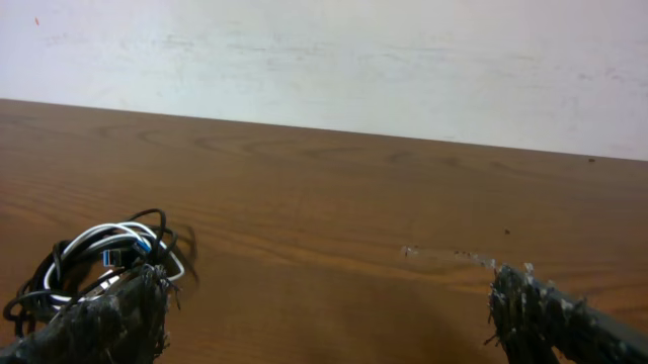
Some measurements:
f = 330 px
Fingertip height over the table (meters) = 0.162
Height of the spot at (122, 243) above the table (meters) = 0.023
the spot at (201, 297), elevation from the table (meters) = 0.000
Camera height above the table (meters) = 0.242
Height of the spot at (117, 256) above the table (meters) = 0.027
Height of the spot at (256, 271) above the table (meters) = 0.000
